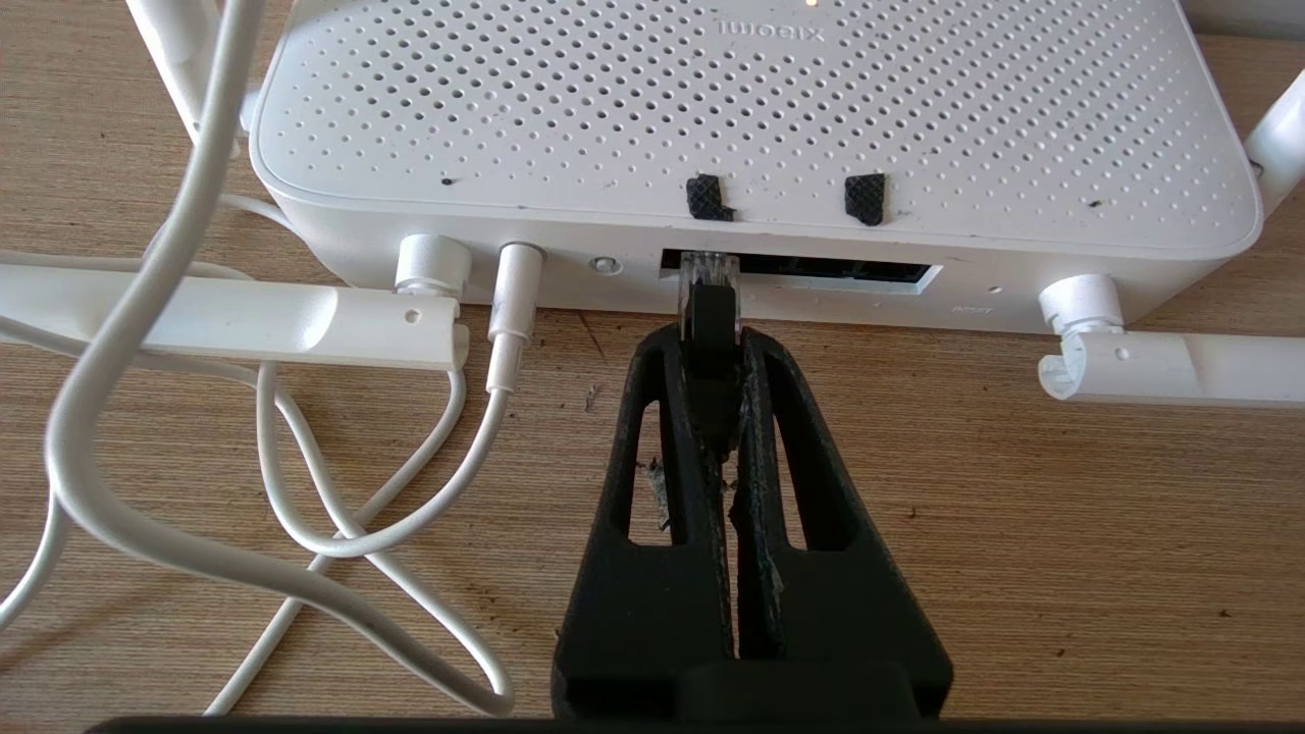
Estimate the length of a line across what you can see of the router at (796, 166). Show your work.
Real size ~ 19.5 cm
Edge pixels: (253, 166), (1249, 166)
Size in the image = 1249 - 253 = 996 px
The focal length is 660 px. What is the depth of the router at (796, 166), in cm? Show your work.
Depth = focal length * real size / size in the image = 660 * 19.5 / 996 = 12.9 cm
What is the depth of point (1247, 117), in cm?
19.0
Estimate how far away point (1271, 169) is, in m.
0.14
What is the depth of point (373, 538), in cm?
10.9
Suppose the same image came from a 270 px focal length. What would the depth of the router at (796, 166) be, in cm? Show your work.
Depth = focal length * real size / size in the image = 270 * 19.5 / 996 = 5.3 cm
